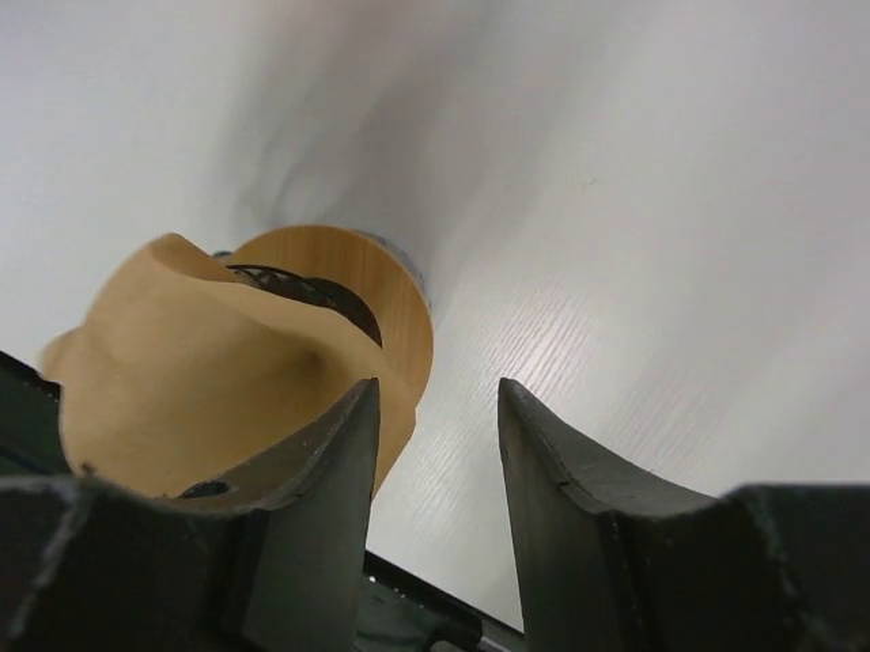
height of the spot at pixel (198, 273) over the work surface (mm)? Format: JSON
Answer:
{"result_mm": 217}
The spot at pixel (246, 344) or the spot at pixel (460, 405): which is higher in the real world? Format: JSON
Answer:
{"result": "spot at pixel (246, 344)"}
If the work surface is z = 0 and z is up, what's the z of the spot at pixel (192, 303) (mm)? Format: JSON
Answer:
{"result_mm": 217}
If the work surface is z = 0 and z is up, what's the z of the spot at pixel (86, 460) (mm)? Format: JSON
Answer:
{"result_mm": 212}
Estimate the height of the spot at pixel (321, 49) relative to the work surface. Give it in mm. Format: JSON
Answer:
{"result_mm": 0}
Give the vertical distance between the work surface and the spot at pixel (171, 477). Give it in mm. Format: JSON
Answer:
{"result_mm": 201}
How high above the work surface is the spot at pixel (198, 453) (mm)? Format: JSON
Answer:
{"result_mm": 197}
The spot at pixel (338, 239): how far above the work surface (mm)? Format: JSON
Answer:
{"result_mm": 106}
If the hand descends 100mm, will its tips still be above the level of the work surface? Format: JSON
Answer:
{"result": true}
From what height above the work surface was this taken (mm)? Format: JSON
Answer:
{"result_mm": 364}
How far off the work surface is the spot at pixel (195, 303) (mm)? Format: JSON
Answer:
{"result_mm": 217}
